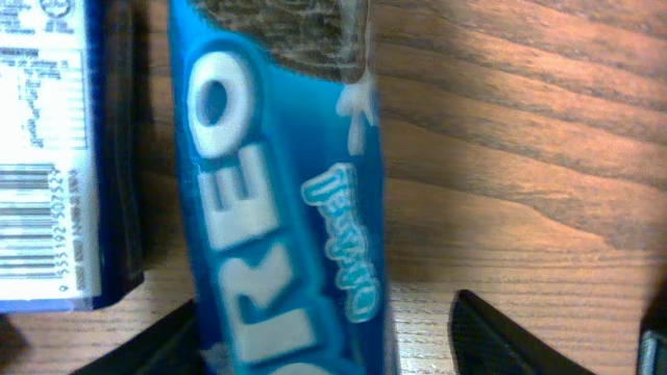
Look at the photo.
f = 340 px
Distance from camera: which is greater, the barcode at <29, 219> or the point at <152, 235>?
I'd go with the point at <152, 235>.

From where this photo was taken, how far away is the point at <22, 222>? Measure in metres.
0.071 metres or so.

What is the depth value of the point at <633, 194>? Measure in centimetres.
About 11.4 centimetres from the camera.

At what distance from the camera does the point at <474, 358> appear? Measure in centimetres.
8.0 centimetres, roughly.

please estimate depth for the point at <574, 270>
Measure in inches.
4.5 inches, roughly.

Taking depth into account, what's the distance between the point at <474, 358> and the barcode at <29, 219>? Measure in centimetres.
Approximately 10.4 centimetres.

